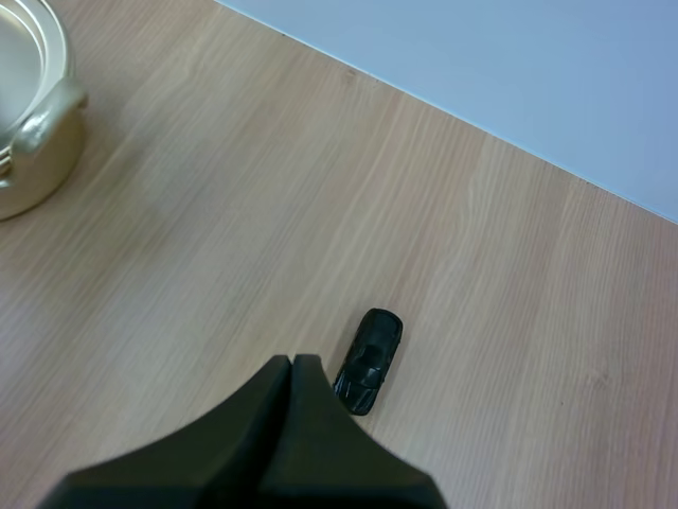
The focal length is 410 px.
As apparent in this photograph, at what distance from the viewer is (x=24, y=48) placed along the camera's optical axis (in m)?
0.245

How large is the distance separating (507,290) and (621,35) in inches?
7.05

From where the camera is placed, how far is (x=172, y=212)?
0.290 m

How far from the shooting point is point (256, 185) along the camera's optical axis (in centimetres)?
30.8

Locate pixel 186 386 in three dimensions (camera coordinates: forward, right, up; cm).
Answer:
(25.2, -9.5, -7.9)

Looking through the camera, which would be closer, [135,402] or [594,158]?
[135,402]

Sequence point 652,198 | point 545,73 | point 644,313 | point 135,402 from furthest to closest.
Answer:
point 652,198, point 644,313, point 545,73, point 135,402

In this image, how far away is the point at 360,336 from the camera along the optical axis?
0.264 metres

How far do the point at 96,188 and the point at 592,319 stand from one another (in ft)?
1.246

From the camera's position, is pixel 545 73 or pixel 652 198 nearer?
pixel 545 73

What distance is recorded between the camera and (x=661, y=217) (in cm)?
36.0

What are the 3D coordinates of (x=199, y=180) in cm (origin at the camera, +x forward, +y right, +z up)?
(30.2, -10.4, 5.7)

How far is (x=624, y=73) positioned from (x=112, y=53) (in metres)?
0.380

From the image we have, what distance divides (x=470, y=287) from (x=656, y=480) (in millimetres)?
179

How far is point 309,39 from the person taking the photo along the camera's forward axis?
0.357m

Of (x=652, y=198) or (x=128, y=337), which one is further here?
(x=652, y=198)

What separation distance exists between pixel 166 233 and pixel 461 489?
0.844 feet

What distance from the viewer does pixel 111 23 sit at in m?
0.337

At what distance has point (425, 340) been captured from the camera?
0.943 feet

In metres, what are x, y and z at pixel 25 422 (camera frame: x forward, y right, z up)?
(0.232, -0.180, -0.093)

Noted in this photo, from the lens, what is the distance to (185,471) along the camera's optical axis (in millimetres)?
52

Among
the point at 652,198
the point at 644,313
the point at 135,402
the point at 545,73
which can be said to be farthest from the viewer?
the point at 652,198

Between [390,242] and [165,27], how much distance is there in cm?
26.4
